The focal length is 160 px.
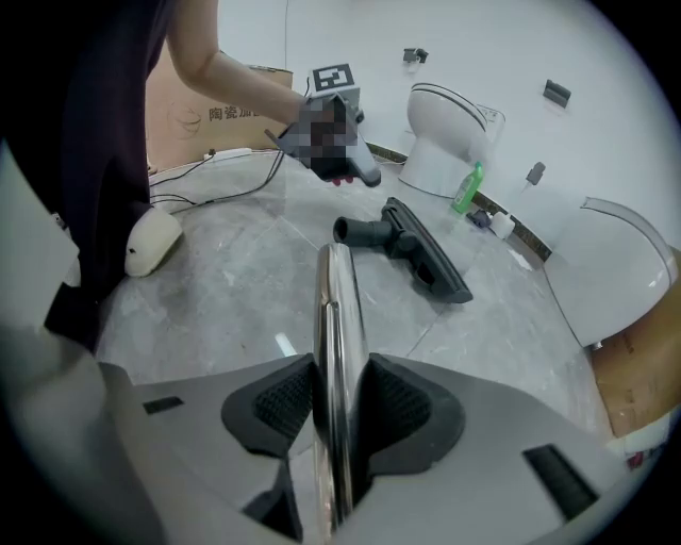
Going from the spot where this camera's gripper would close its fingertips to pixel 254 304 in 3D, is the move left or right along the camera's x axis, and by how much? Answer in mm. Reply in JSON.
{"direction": "left", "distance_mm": 88}

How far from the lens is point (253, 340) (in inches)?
5.33

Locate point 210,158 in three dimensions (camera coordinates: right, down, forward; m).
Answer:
(-0.580, -0.504, 0.494)

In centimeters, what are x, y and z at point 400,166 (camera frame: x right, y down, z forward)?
(47.0, -86.3, 112.3)

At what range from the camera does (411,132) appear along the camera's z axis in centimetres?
108.6

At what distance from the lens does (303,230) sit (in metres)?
0.266

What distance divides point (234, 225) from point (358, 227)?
211 mm

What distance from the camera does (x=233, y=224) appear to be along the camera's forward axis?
245 mm

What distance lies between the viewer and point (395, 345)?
0.523 ft

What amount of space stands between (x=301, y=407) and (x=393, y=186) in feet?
2.334

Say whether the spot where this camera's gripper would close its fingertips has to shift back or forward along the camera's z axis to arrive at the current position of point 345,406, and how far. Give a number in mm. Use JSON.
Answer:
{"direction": "back", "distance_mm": 30}

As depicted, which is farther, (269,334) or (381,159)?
(381,159)

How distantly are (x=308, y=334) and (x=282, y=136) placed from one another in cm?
27.1

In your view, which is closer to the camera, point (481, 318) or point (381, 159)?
point (481, 318)

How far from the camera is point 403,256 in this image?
258 millimetres

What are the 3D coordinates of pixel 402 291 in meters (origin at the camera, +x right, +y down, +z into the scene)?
(0.084, 0.025, 0.215)

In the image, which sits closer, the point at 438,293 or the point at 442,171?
the point at 438,293

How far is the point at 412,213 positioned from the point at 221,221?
0.362 m

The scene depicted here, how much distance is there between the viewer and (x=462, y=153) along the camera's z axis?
0.569 metres

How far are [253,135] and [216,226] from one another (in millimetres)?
752

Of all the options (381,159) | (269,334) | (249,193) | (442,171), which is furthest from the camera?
(381,159)

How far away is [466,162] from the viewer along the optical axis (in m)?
0.642

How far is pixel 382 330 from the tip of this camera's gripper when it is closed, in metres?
0.082

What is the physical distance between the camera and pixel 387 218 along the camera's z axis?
0.255 metres

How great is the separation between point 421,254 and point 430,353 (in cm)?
13.2

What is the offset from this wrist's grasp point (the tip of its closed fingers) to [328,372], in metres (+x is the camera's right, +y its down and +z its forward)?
(-0.002, 0.007, -0.018)

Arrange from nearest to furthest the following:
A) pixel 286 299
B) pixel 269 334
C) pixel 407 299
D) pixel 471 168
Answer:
pixel 269 334
pixel 286 299
pixel 407 299
pixel 471 168
